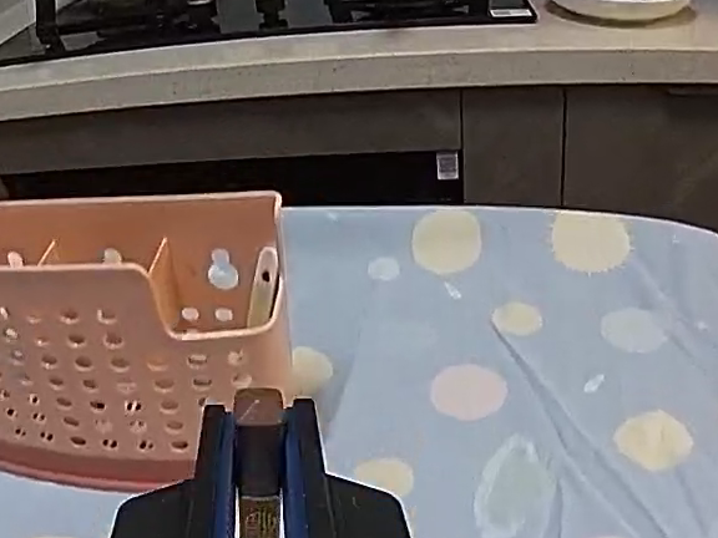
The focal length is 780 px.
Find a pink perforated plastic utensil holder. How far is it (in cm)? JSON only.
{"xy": [101, 328], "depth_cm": 34.9}
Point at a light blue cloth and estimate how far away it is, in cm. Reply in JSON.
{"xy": [579, 401], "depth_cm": 41.6}
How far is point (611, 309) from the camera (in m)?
0.483
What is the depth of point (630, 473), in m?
0.361
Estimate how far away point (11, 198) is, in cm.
100.6
